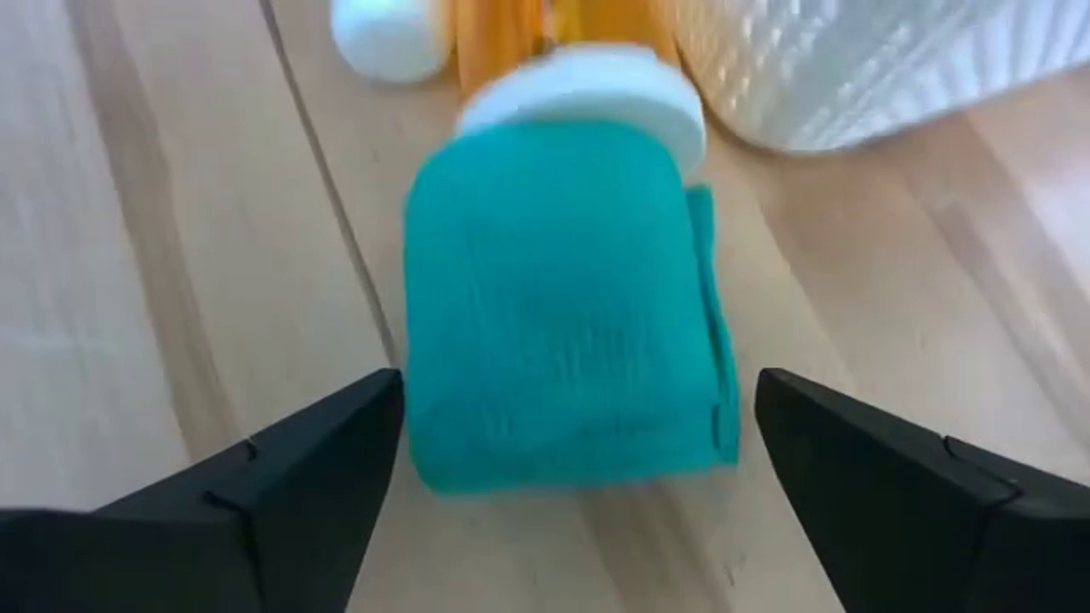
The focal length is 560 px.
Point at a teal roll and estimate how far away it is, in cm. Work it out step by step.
Position in the image: (562, 332)
Opposite edges: (550, 123), (579, 484)
Size in the image = √((579 - 550)² + (484 - 123)²) = 362 px
True size ≈ 5.5 cm
Depth = focal length · true size / size in the image = 560 · 5.5 / 362 = 8.5 cm
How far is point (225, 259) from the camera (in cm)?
13.7
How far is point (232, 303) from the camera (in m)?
0.135
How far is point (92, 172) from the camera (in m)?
0.139
